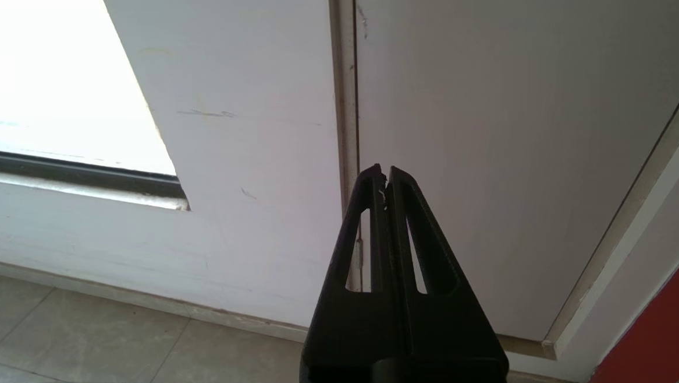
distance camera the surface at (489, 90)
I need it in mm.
roughly 600 mm

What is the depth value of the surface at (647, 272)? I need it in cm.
roughly 69.8 cm

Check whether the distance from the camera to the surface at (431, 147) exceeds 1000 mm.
nope

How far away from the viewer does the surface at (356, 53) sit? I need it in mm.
roughly 625 mm

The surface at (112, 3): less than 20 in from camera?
nope

